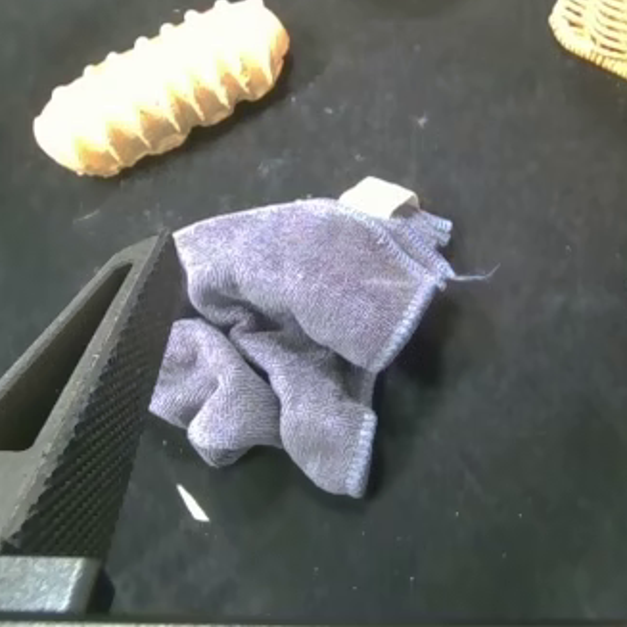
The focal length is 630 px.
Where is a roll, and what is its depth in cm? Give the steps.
Position in the image: (163, 85)
Edge pixels: (46, 155), (281, 21)
Span in pixels = √((281 - 46)² + (155 - 21)²) = 271 px
Actual span ≈ 14.5 cm
Depth = focal length × actual span / span in pixels = 630 × 14.5 / 271 = 33.7 cm
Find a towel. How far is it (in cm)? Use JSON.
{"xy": [296, 351], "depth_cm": 24.4}
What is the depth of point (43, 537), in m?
0.07
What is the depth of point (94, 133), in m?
0.33
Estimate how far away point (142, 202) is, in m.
0.34
